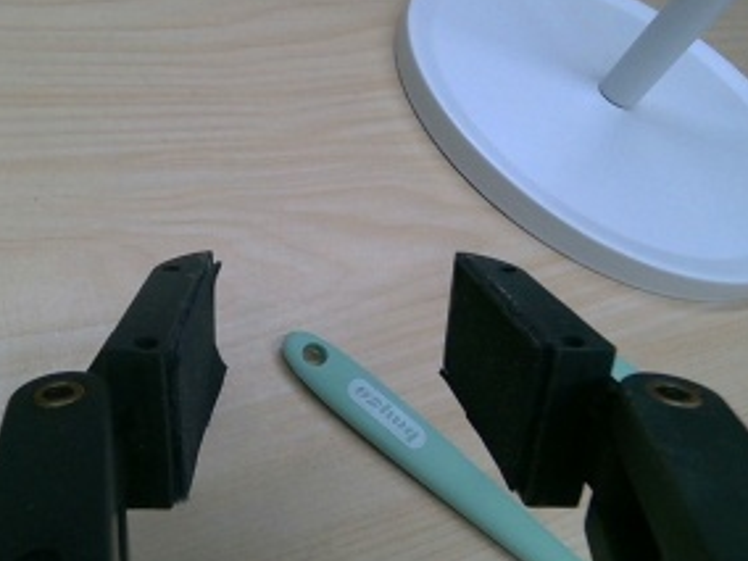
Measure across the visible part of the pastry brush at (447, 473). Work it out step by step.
Actual size ≈ 1.3 cm
Endpoints: (432, 492), (462, 456)
Apparent size = √((462 − 432)² + (492 − 456)²) = 47 px
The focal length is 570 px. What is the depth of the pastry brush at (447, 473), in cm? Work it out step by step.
Distance from the camera = focal length × actual size ÷ apparent size = 570 × 1.3 ÷ 47 = 15.8 cm
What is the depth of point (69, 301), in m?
0.15
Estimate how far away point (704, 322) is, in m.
0.21
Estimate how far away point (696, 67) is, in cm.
29.6
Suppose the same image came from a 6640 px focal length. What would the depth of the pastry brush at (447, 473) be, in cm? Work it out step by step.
Distance from the camera = focal length × actual size ÷ apparent size = 6640 × 1.3 ÷ 47 = 183.7 cm
